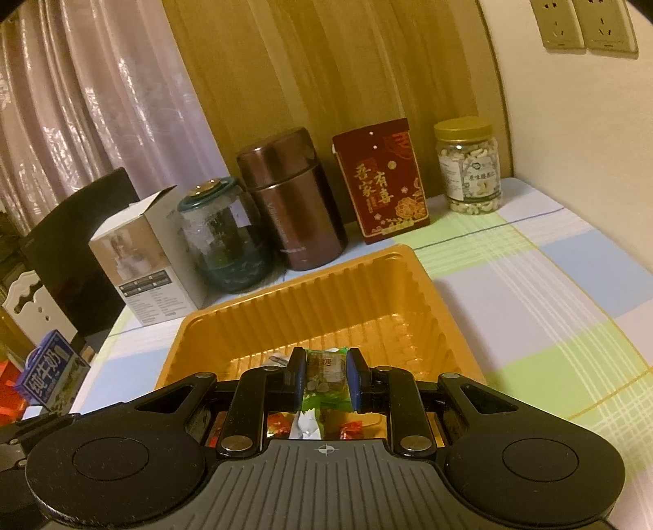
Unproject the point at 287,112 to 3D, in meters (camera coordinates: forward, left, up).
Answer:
(0.423, 0.059, 0.265)

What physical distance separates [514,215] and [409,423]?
0.443m

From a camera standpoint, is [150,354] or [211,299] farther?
[211,299]

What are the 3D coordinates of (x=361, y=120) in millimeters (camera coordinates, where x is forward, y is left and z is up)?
(437, -58, 258)

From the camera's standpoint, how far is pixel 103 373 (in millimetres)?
400

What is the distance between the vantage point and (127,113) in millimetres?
1055

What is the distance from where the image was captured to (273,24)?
338mm

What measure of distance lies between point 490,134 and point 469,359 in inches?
14.19

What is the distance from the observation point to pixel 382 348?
0.293 metres

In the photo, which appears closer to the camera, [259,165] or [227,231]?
[259,165]

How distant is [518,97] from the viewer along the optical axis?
0.370m

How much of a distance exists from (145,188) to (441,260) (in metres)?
1.433

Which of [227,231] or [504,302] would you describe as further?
[227,231]

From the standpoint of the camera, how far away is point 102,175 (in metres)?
1.137

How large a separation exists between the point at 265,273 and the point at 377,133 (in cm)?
26.8

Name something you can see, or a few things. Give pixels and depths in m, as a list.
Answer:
- green-wrapped candy (325, 383): 0.125 m

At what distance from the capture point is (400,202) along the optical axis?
0.420 metres

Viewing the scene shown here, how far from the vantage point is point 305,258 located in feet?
1.472
